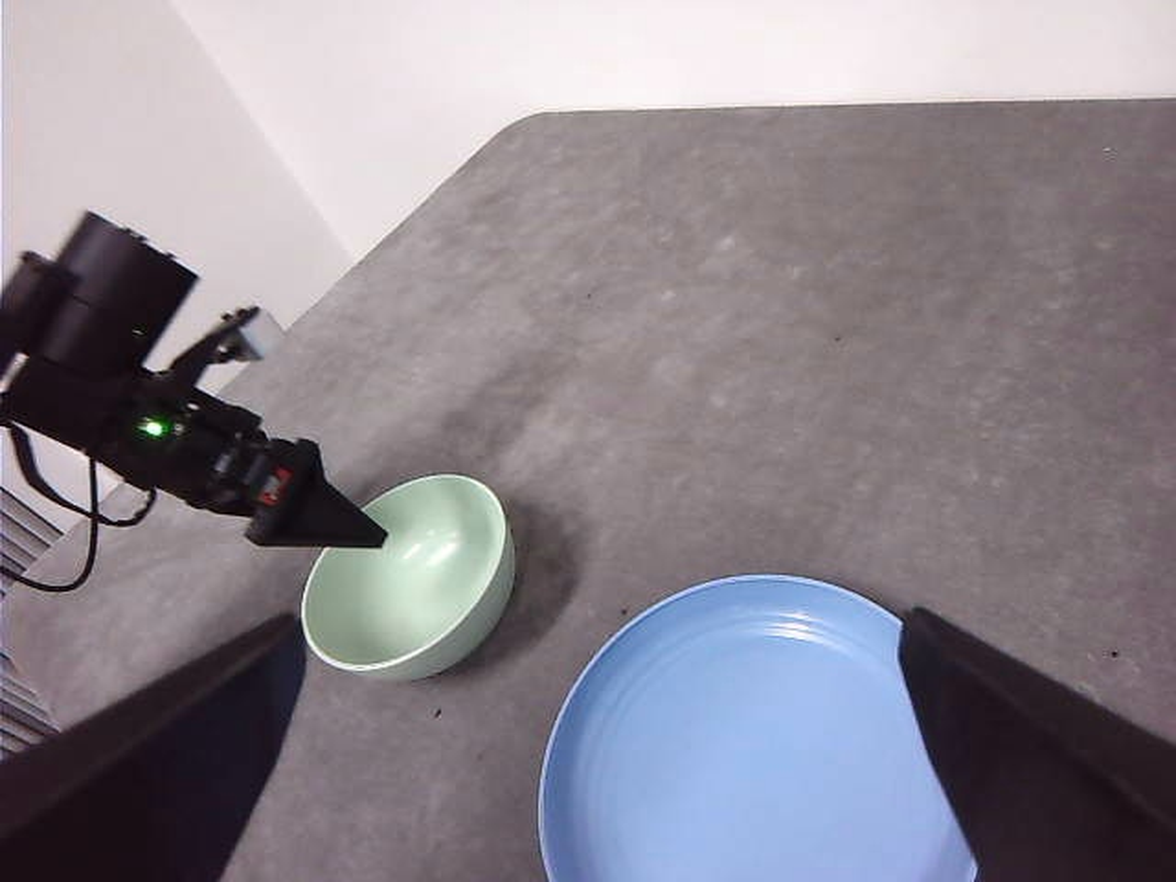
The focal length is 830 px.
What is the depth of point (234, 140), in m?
1.318
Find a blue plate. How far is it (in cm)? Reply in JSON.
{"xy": [737, 739], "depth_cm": 39.8}
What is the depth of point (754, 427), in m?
0.537
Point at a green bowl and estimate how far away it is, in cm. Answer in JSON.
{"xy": [397, 610], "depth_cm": 53.9}
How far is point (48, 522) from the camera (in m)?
1.312
